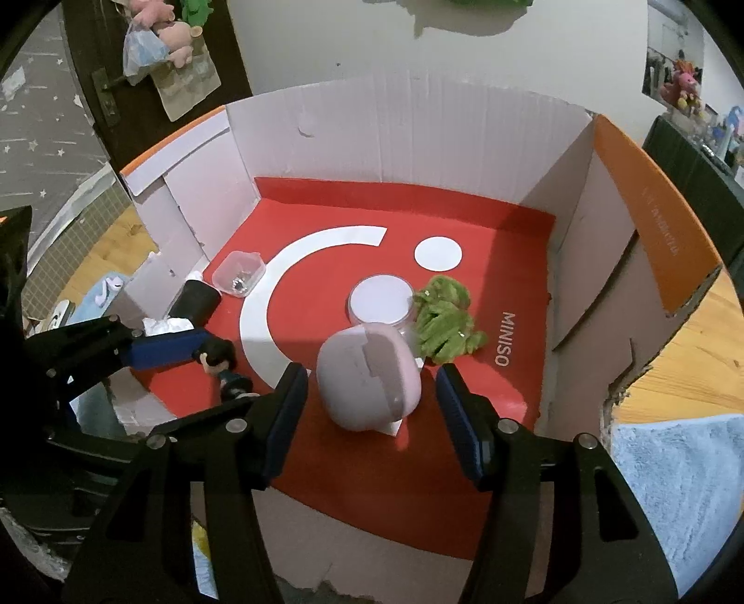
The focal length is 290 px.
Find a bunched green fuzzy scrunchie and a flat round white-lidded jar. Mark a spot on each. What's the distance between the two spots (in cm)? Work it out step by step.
Bunched green fuzzy scrunchie: pixel (443, 318), depth ≈ 12.8 cm
Flat round white-lidded jar: pixel (381, 300), depth ≈ 16.1 cm
Difference across the image ≈ 2.8 cm
Depth difference = 16.1 - 12.8 = 3.3 cm
Distance = √(difference across the image² + depth difference²) = √(2.8² + 3.3²) = 4.3 cm
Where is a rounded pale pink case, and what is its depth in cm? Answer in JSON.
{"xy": [367, 377], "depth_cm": 11.9}
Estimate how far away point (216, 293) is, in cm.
18.3
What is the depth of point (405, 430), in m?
0.123
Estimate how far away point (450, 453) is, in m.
0.112
